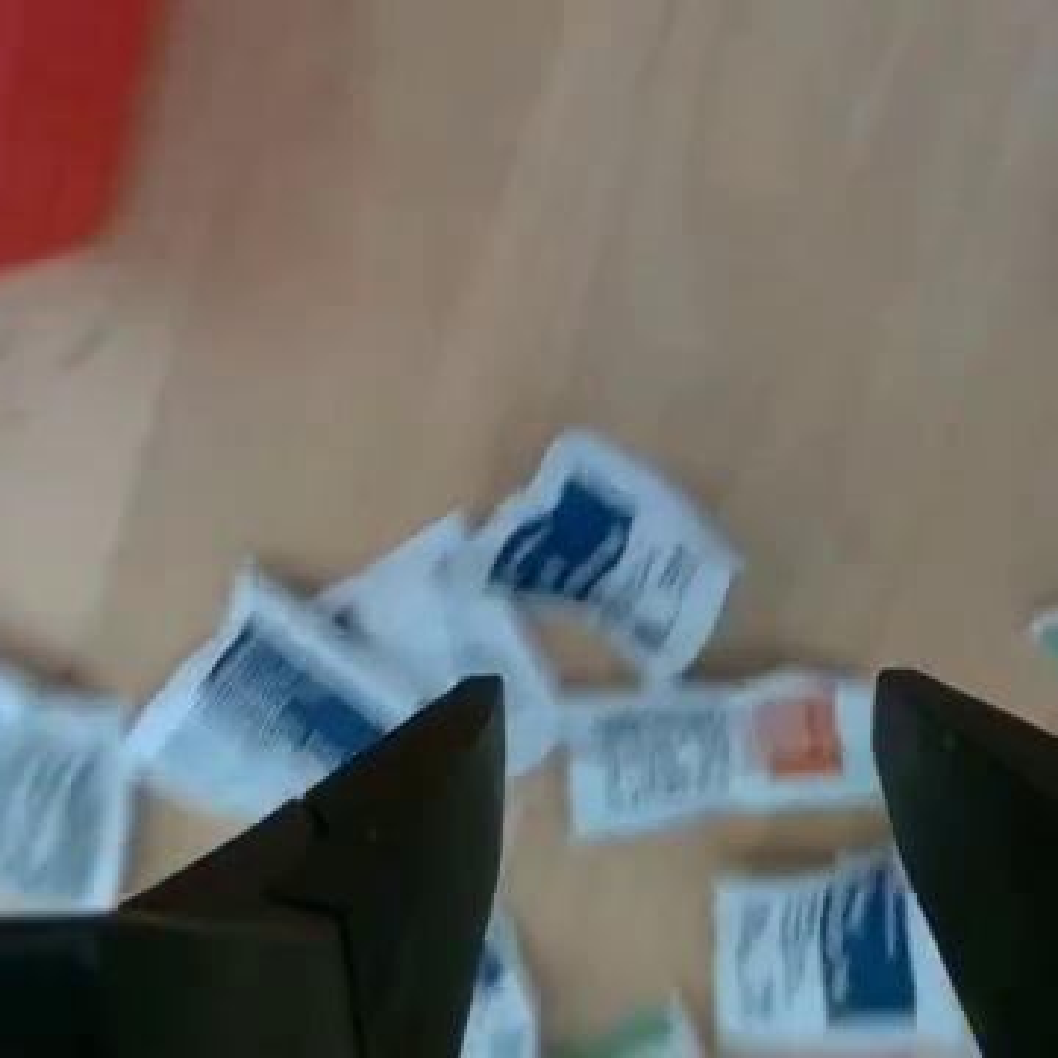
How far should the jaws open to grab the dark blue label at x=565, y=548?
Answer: 17 mm
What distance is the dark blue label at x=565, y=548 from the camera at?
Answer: 178 mm
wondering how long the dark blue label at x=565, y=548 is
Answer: 24 mm
